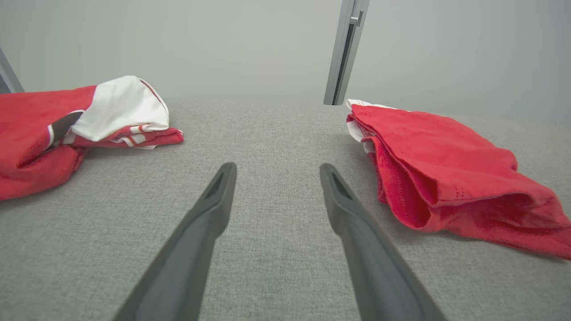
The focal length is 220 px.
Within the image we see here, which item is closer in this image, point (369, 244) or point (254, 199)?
point (369, 244)

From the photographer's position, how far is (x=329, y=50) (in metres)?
0.606

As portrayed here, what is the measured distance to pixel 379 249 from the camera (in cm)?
6.3

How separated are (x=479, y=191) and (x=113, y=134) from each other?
32.4cm

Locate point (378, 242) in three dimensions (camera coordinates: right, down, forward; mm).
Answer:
(28, 26, 64)

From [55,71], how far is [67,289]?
2.699ft

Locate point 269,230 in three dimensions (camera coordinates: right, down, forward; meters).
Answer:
(-0.013, 0.063, 0.180)

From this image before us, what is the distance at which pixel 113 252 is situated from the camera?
0.161 metres

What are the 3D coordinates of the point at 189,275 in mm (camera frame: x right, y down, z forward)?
(-27, 34, 60)

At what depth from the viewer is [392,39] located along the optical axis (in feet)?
1.932

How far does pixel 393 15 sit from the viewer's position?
1.818ft

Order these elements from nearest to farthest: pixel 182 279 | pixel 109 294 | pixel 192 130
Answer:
pixel 182 279 < pixel 109 294 < pixel 192 130

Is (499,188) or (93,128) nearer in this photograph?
(499,188)

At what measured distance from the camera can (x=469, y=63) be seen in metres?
0.614

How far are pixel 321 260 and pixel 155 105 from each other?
0.928 ft

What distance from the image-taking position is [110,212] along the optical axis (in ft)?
0.615

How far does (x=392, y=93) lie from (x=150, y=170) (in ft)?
2.260

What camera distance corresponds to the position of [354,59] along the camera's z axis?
2.048ft

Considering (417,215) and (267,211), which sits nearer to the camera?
(417,215)

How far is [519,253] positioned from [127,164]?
0.384 m

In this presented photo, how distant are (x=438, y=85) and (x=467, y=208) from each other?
641 millimetres

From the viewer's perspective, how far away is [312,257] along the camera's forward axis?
165mm

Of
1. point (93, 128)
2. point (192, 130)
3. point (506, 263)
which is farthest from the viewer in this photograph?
point (192, 130)
